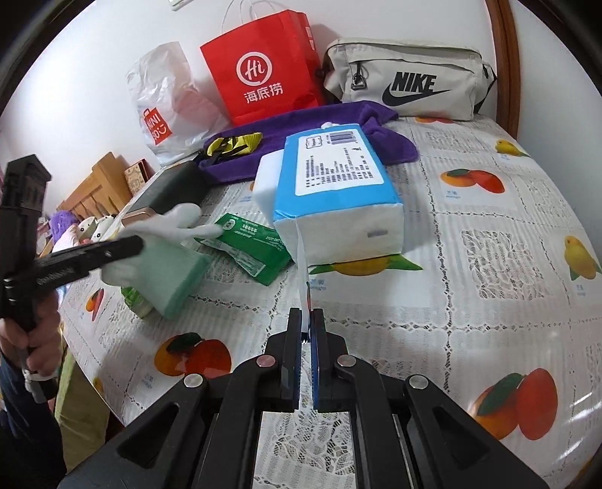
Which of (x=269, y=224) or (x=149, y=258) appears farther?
(x=269, y=224)

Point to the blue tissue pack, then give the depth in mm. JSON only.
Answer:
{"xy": [338, 203], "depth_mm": 146}

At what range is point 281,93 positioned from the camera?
1.351 feet

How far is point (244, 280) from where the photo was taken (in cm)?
19.6

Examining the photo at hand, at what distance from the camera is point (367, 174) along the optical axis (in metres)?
0.159

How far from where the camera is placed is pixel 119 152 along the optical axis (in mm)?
728

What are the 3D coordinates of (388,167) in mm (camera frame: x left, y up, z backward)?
(-103, 109, -261)

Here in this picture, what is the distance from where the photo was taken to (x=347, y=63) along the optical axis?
343 millimetres

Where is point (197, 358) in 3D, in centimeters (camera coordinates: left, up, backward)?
(8.7, -8.2, -15.8)

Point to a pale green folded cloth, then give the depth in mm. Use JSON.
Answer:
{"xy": [173, 278], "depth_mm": 185}

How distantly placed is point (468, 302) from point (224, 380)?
0.157 m

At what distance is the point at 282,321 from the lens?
164mm

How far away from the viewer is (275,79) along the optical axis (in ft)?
1.270

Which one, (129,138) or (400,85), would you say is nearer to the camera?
(400,85)

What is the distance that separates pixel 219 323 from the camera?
6.89 inches

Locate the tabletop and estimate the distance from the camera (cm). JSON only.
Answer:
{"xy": [489, 263], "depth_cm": 14.5}

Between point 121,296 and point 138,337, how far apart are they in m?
0.089

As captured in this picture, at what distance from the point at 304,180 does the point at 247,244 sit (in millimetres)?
88

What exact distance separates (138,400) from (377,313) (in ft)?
0.713

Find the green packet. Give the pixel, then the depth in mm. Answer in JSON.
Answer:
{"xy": [248, 245], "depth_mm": 220}

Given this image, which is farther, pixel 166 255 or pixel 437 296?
pixel 166 255
